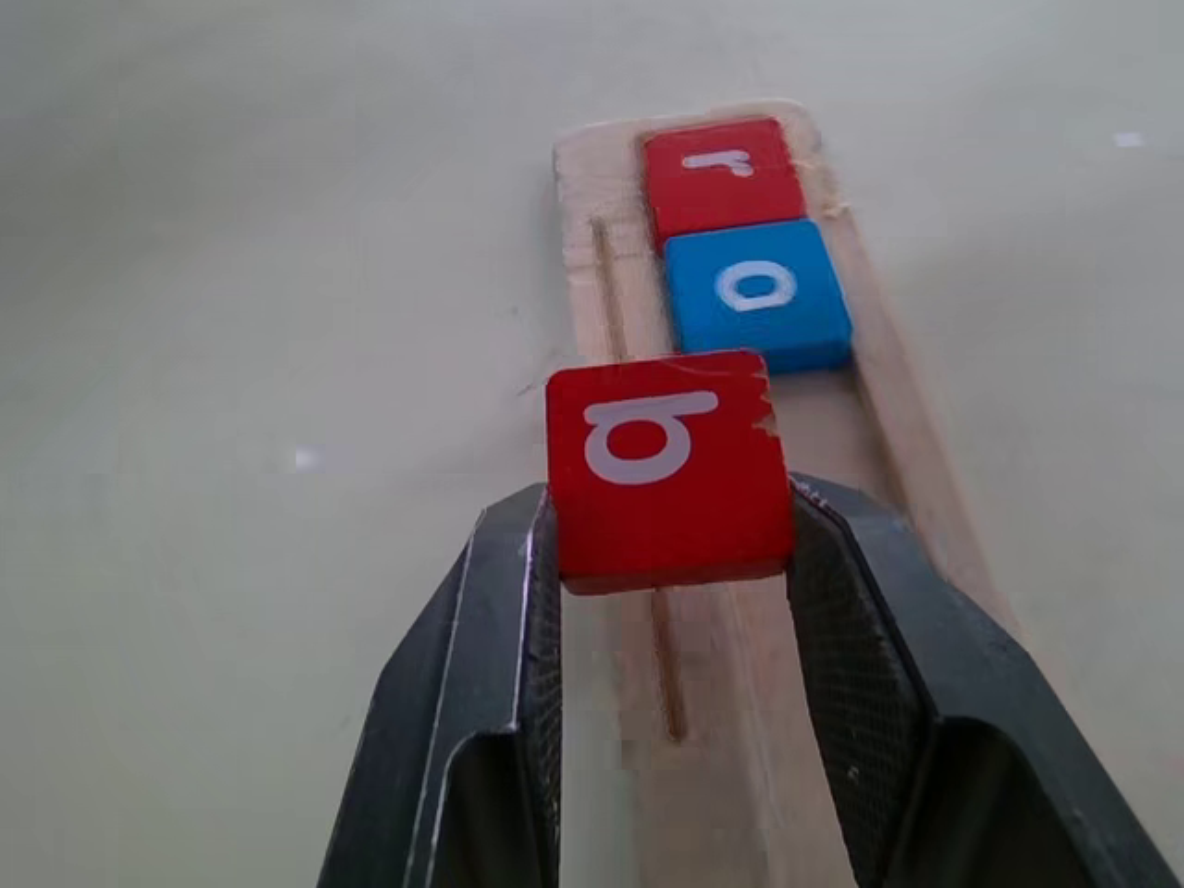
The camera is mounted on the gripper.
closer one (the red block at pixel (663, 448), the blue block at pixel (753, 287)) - The red block
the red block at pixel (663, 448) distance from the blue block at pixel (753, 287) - 0.045 metres
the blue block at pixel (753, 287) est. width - 0.029 metres
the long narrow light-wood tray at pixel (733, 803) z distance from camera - 0.095 metres
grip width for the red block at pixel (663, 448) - 0.030 metres
